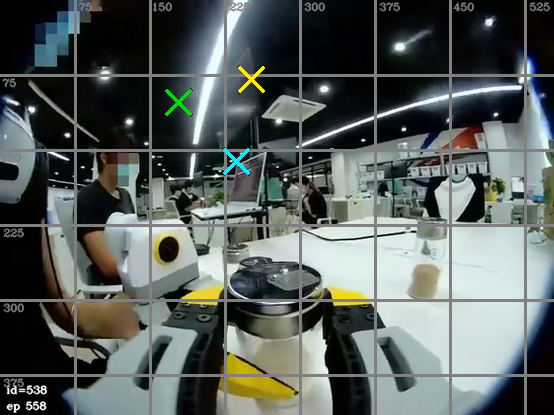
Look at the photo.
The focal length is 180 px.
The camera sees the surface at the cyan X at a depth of 5.50 metres.
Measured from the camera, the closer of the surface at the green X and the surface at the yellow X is the surface at the yellow X.
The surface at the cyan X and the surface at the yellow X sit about 5.12 metres from each other.
